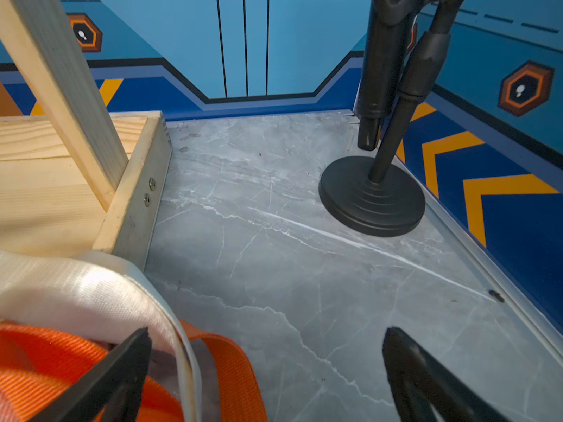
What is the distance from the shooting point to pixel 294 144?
13.89 inches

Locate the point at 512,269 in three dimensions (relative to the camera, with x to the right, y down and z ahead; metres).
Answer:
(0.254, 0.060, 0.281)

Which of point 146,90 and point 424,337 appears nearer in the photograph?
point 424,337

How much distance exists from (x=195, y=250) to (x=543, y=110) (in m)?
0.352

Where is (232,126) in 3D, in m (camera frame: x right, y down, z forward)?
(-0.080, -0.127, 0.376)

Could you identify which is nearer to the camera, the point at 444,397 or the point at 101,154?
the point at 444,397

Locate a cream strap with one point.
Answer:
[64, 285]

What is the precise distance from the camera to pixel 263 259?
219mm

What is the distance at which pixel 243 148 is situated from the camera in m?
0.336

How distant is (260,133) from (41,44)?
0.266 metres

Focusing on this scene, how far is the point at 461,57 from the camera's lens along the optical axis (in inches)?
12.04

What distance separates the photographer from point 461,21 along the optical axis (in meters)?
0.299

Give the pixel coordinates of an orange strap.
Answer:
(229, 364)

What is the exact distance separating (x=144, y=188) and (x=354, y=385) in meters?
0.224

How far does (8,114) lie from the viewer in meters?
0.343

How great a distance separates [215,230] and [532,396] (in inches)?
10.19

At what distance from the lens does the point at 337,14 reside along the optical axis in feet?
1.220

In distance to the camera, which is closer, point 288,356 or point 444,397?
point 444,397

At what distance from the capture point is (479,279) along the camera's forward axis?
227mm
